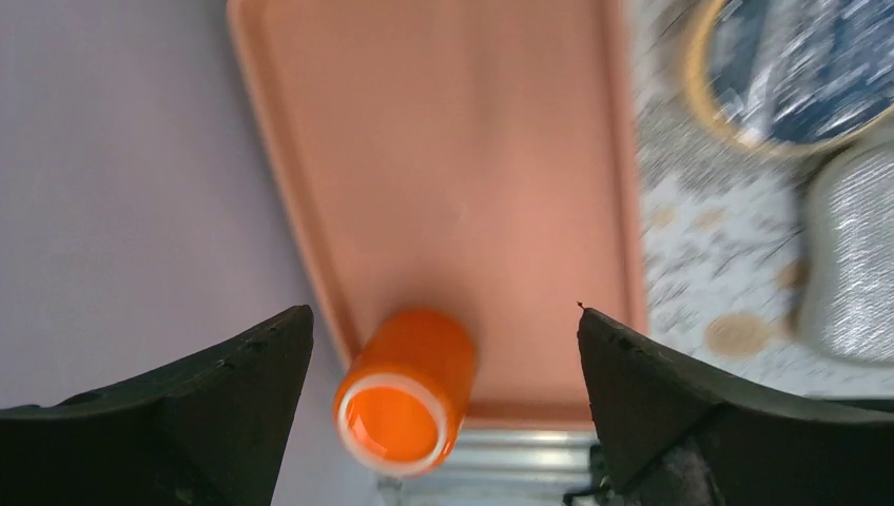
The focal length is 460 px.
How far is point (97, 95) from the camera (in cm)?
23.0
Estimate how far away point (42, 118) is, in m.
0.208
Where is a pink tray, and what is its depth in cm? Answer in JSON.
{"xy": [442, 105], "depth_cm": 28.7}
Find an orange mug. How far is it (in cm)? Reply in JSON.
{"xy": [405, 390], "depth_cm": 27.4}
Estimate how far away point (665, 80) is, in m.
0.265
